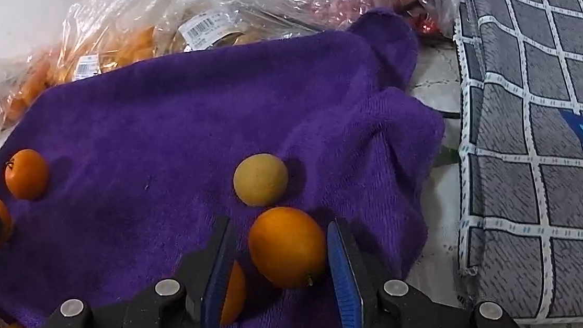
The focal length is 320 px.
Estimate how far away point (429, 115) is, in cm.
13.4
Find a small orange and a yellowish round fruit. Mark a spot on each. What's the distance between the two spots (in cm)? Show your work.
Small orange: at (288, 247), depth ≈ 11.7 cm
Yellowish round fruit: at (261, 179), depth ≈ 15.3 cm
Difference in the image plane ≈ 2.5 cm
Depth difference = 15.3 - 11.7 = 3.6 cm
Distance = √(difference in the image plane² + depth difference²) = √(2.5² + 3.6²) = 4.4 cm
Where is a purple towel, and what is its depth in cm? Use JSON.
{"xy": [171, 129], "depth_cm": 22.8}
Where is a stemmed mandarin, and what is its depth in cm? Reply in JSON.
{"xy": [27, 173], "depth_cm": 19.8}
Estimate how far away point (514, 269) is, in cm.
9.4
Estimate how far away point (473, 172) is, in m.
0.13
